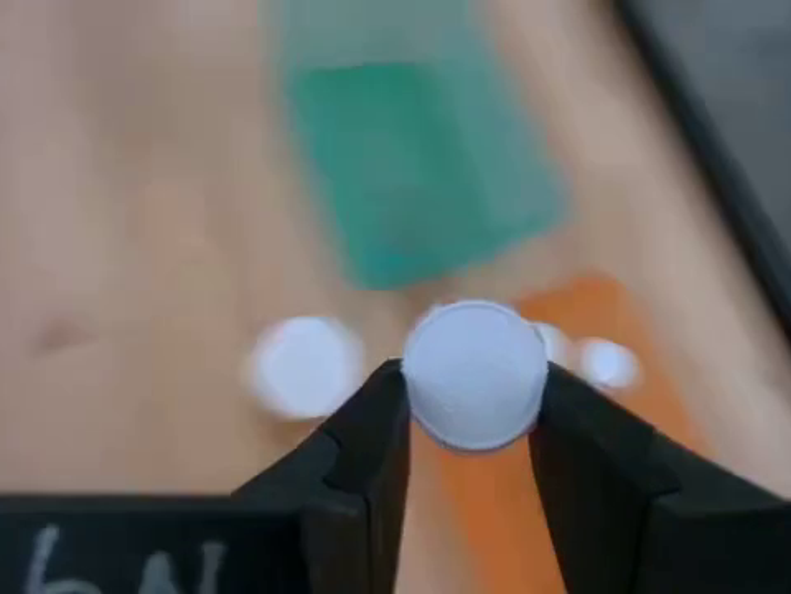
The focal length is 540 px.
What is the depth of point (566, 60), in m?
0.45
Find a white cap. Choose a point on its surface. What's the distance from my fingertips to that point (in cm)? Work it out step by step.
Where the fingertips would meet: pixel (463, 389), depth ≈ 10.9 cm
White cap: pixel (473, 353), depth ≈ 8.9 cm
Forward = object depth − fingertip depth = 8.9 − 10.9 = -2.0 cm
Right of the fingertips ≈ 0.0 cm
Down from the fingertips ≈ -0.9 cm
Distance = √(forward² + right² + down²) = √((-2.0)² + 0.0² + (-0.9)²) = 2.2 cm
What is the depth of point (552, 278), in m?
0.37
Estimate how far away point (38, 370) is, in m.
0.26
